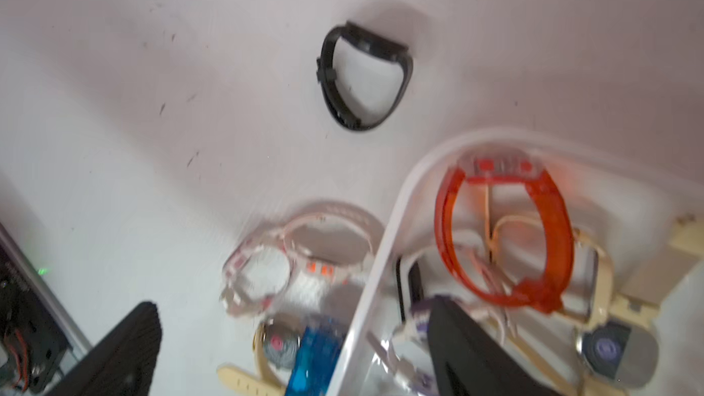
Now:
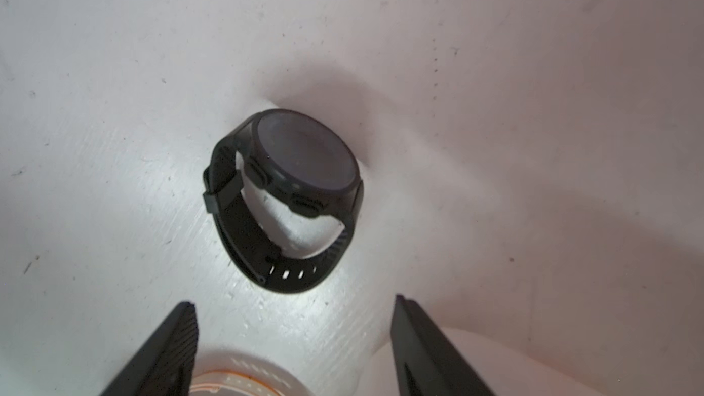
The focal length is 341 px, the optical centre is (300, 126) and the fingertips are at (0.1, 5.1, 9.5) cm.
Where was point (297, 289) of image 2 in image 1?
[372, 131]
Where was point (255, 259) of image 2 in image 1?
[344, 110]
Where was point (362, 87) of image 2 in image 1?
[410, 9]
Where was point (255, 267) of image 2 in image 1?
[343, 114]
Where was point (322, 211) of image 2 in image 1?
[392, 57]
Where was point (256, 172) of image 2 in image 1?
[352, 35]
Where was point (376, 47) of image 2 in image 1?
out of view
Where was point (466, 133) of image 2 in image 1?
[475, 29]
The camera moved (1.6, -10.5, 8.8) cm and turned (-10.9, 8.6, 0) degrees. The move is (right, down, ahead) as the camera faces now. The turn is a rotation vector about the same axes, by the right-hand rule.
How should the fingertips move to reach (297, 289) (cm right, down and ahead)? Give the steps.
Same point in image 1: (372, 131)
Lens distortion: small
Corrected for the turn = (372, 131) rotated by (10.9, -8.6, 0) degrees = (320, 66)
Parallax in y = 66 - 289 = -223 px
Pixels from centre = 66 - 126 = -60 px
Depth = (focal length · move down - pixels from centre · move ahead) / parallax = (341 · (-10.5) - (-60) · 8.8) / (-223) = (-3580.5 - (-528)) / (-223) = -3052.5 / (-223) = 13.7 cm
Right of the camera ≈ -0.1 cm
Down from the camera ≈ 6.1 cm
From the fingertips = (right, down, depth) - fingertips = (-0.1, 6.1, 13.7) - (0.1, 5.1, 9.5) = (-0.2, 1.0, 4.2) cm
Between the fingers? no
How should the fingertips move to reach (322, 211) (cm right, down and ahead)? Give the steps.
Same point in image 1: (392, 57)
Lens distortion: small
Corrected for the turn = (392, 57) rotated by (10.9, -8.6, 0) degrees = (342, -11)
Parallax in y = -11 - 211 = -222 px
Pixels from centre = -11 - 126 = -137 px
Depth = (focal length · move down - pixels from centre · move ahead) / parallax = (341 · (-10.5) - (-137) · 8.8) / (-222) = (-3580.5 - (-1205.6)) / (-222) = -2374.9 / (-222) = 10.7 cm
Right of the camera ≈ 0.7 cm
Down from the camera ≈ 2.5 cm
From the fingertips = (right, down, depth) - fingertips = (0.7, 2.5, 10.7) - (0.1, 5.1, 9.5) = (0.6, -2.6, 1.2) cm
Between the fingers? no
